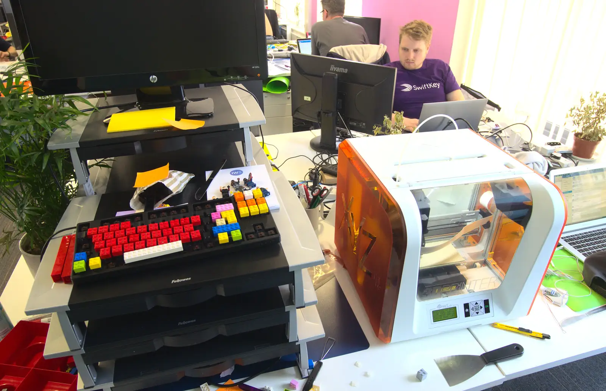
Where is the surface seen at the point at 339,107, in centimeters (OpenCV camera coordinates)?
(17, -42, 177)

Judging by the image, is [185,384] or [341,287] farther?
[341,287]

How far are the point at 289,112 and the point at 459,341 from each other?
256cm

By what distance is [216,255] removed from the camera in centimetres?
72

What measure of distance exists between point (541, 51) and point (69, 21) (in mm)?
2394

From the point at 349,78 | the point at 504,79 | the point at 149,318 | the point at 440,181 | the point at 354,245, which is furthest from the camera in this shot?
the point at 504,79

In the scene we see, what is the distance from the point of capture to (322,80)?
68.6 inches

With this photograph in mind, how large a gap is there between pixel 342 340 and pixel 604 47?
2.00m

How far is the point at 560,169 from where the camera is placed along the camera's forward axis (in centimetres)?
117

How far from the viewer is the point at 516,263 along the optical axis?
37.0 inches

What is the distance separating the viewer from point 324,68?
1746 millimetres

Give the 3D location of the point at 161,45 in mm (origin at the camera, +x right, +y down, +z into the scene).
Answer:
(-361, -384, 951)

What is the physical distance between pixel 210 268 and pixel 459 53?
286 cm

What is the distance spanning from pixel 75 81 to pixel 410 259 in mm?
908

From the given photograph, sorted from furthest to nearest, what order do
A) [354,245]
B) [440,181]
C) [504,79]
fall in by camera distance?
1. [504,79]
2. [354,245]
3. [440,181]

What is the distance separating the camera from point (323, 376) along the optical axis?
86 cm

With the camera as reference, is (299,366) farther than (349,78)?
No

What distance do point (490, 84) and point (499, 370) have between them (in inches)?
90.2

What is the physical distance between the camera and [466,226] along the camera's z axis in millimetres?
1008

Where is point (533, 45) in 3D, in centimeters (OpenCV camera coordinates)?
(139, -90, 224)

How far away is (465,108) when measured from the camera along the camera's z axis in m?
1.61

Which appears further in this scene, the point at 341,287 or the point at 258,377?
the point at 341,287

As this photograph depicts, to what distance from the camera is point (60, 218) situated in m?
1.05
